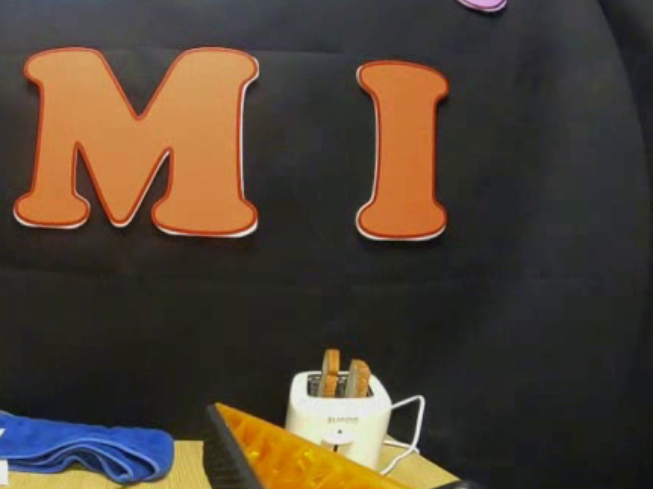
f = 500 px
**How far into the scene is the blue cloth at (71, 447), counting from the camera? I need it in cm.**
Estimated at 51.9 cm.

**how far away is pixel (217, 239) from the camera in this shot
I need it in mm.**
Maybe 656 mm.

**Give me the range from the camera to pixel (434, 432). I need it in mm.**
I'd say 741 mm.

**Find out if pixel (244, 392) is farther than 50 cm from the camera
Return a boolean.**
True

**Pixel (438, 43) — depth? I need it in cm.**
It's roughly 74.5 cm from the lens.

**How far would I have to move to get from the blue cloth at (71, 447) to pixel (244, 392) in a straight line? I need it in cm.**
Approximately 26.3 cm.

